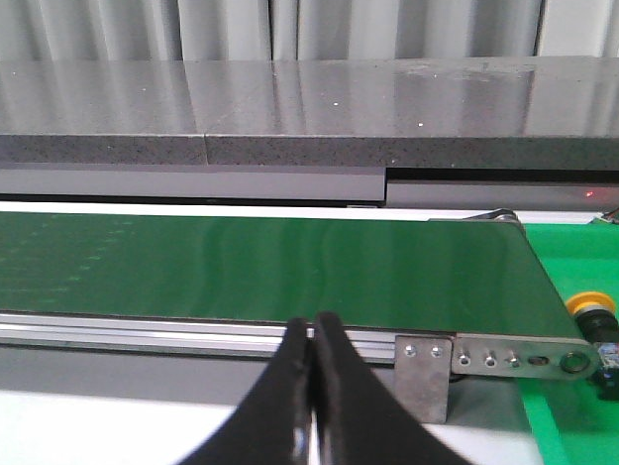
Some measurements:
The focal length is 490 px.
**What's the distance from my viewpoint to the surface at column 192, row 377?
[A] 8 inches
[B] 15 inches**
B

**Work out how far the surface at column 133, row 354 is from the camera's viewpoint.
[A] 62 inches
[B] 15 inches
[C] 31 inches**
B

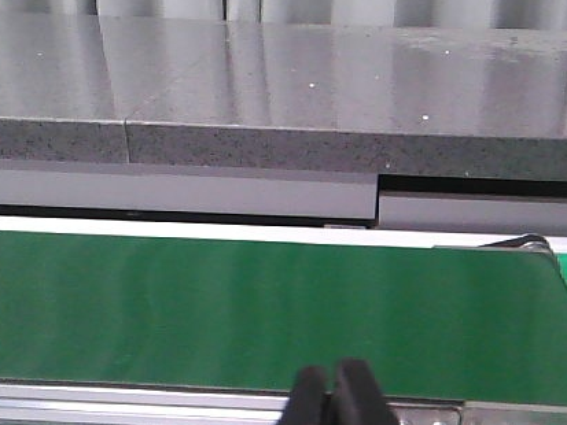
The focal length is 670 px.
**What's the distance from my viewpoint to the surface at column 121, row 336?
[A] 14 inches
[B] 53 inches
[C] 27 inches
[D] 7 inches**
A

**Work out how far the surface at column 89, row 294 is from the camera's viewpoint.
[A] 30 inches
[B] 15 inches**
B

